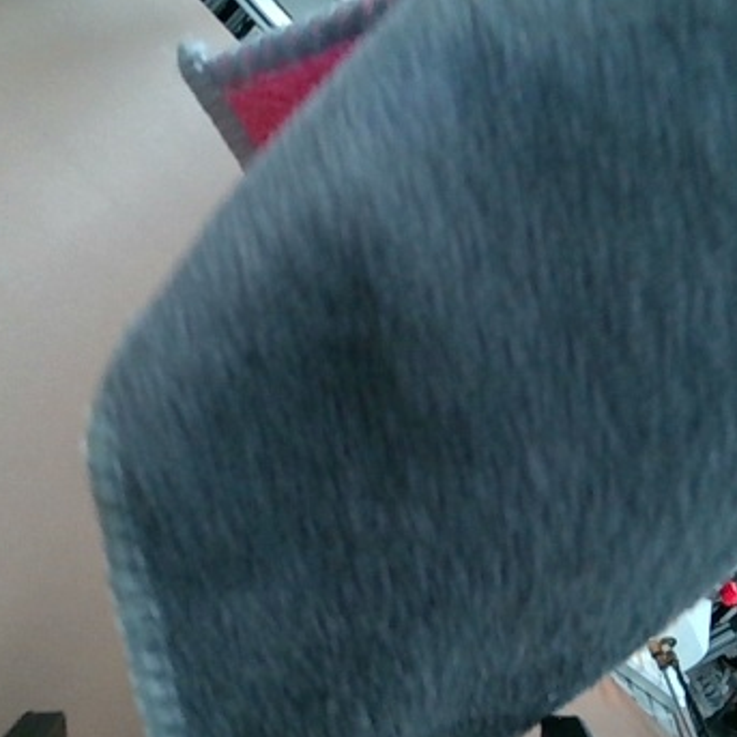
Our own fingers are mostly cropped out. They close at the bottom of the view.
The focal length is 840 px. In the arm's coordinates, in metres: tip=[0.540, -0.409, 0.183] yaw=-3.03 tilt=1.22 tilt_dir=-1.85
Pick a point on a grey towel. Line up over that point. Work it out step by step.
Grey towel: at (568, 387)
Going straight down, the gripper lands at: (306, 734)
Offset right in the picture ≈ -0.028 m (measured in the arm's xy plane; from this camera angle, the point appears right of the landing spot)
Offset up in the picture ≈ 0.002 m
Picture right, in the arm's axes = (cos(yaw), sin(yaw)) = (cos(-3.03), sin(-3.03)) = (-0.994, -0.111)
Picture up, in the arm's axes = (-sin(yaw), cos(yaw)) = (0.111, -0.994)
Move = offset right × picture right + offset up × picture up = -0.028 × (-0.994, -0.111) + 0.002 × (0.111, -0.994) = (0.028, 0.001) m
Target = tip + move = (0.540, -0.409) + (0.028, 0.001) = (0.568, -0.408) m
Length of the move = √(0.028² + 0.001²) = 0.028 m
Lined up to begin with (within 0.02 m)? 0.028 ≥ 0.02, so no
